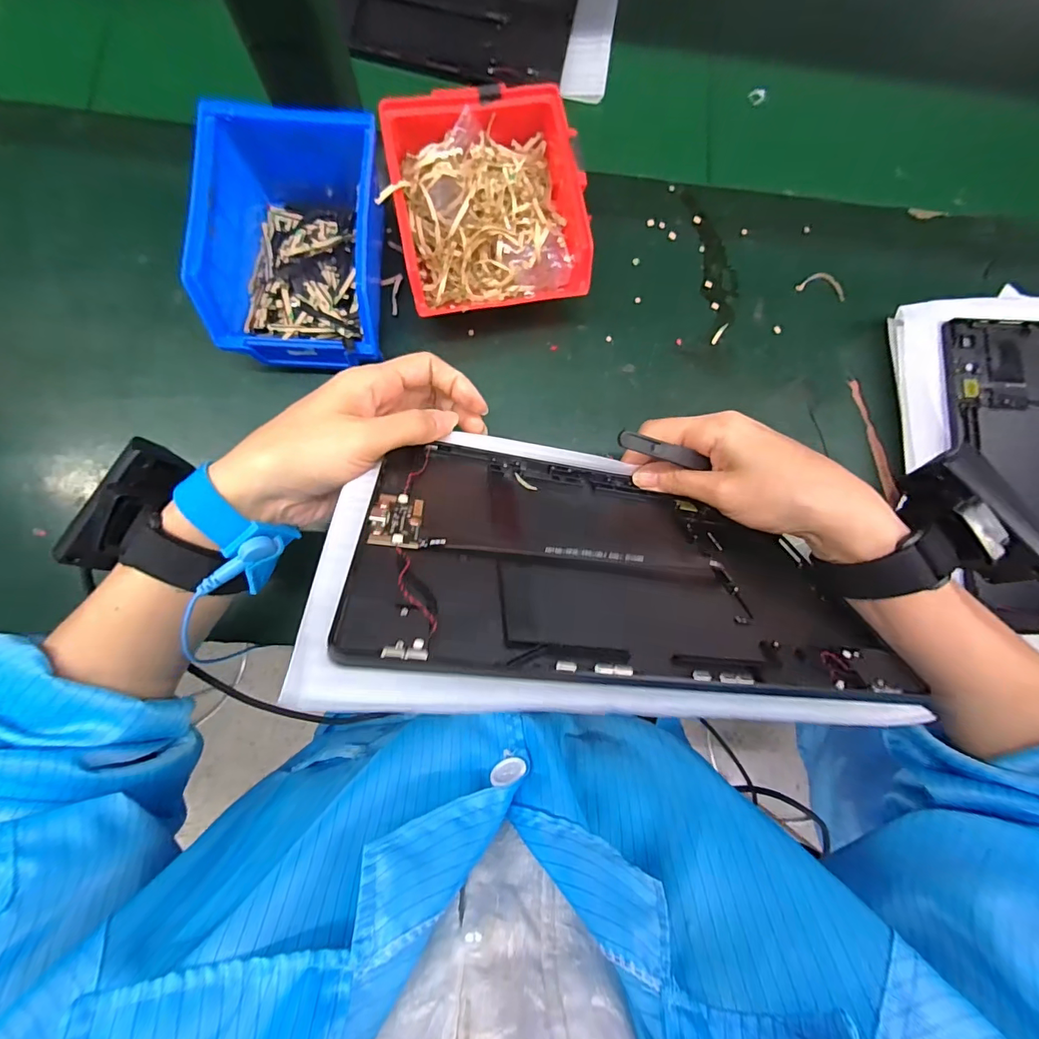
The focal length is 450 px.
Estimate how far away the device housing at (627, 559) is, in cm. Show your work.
Edge pixels: (329, 637), (921, 682)
True size ≈ 29.2 cm
Apparent size = √((921 − 329)² + (682 − 637)²) = 594 px
Distance from the camera = focal length × true size / apparent size = 450 × 29.2 / 594 = 22.1 cm
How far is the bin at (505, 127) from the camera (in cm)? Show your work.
Edge pixels: (473, 88), (505, 306)
True size ≈ 15.7 cm
Apparent size = √((505 − 473)² + (306 − 88)²) = 220 px
Distance from the camera = focal length × true size / apparent size = 450 × 15.7 / 220 = 32.1 cm
